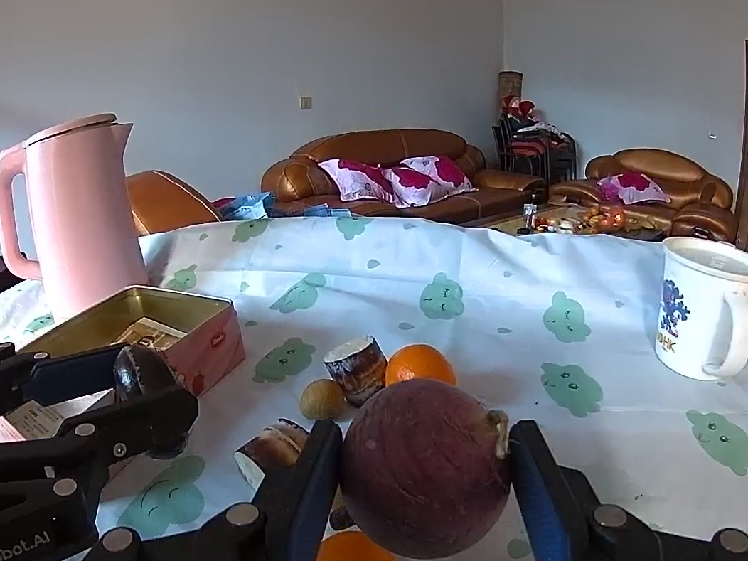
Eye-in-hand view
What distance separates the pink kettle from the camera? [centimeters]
34.6 cm
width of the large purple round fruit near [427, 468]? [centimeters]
4.2 cm
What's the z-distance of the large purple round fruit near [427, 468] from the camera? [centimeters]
9.7 cm
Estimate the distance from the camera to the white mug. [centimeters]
27.9 cm
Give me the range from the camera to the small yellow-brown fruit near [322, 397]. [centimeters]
26.1 cm
